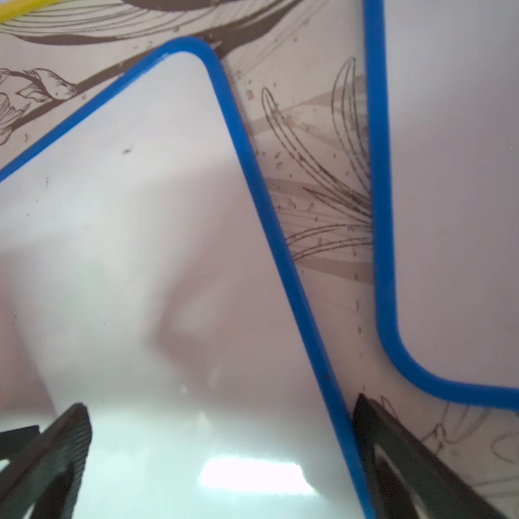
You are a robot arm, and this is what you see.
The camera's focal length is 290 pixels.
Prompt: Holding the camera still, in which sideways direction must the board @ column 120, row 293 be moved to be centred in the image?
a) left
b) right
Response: b

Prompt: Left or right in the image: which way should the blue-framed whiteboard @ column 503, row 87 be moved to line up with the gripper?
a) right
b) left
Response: b

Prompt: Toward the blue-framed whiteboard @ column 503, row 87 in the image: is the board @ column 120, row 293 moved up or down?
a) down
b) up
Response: b

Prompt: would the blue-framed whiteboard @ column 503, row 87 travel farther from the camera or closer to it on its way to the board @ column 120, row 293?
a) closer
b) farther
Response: b

